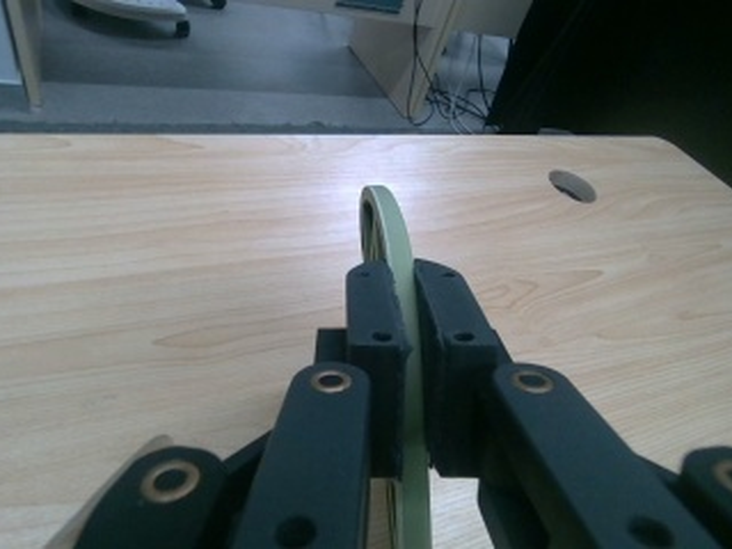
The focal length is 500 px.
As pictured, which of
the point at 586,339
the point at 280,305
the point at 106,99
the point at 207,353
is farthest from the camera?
the point at 106,99

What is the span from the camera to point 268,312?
0.273 meters

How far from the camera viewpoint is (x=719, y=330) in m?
0.383

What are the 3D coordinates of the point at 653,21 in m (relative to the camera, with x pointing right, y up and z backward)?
(0.718, 0.633, -1.261)

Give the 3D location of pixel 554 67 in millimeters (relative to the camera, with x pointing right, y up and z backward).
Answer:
(533, 586, -1419)

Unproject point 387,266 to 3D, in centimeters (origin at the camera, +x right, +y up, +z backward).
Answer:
(0.5, 0.2, -10.9)

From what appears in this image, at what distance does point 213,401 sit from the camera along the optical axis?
22.9cm

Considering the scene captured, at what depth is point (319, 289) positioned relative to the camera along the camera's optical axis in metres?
0.296

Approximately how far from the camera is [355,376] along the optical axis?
2.85 inches

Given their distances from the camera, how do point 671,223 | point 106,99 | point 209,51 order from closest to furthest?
point 671,223 → point 106,99 → point 209,51

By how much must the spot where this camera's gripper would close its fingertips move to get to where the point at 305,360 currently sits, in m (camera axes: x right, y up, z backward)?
(-0.037, -0.037, -0.145)

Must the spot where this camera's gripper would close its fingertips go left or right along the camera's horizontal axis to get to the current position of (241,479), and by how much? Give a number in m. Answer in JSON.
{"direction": "left", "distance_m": 0.022}

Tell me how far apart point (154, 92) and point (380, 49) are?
2.729ft

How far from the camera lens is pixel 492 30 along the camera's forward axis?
5.218 ft

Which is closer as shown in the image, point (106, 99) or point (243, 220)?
point (243, 220)

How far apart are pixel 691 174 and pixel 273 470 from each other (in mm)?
663

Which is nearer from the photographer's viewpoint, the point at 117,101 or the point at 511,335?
the point at 511,335

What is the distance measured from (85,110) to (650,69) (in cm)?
145.7

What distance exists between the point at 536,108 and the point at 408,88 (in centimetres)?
42.9

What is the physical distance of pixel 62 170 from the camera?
0.994 ft

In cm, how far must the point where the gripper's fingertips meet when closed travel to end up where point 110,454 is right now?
15.5

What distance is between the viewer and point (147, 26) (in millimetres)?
1685

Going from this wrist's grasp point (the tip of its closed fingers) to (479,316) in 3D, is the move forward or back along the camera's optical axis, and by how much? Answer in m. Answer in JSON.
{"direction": "back", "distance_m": 0.027}

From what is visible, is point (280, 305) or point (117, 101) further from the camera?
point (117, 101)

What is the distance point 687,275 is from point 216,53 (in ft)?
5.474

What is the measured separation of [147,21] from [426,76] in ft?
3.273

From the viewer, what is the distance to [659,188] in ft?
1.733
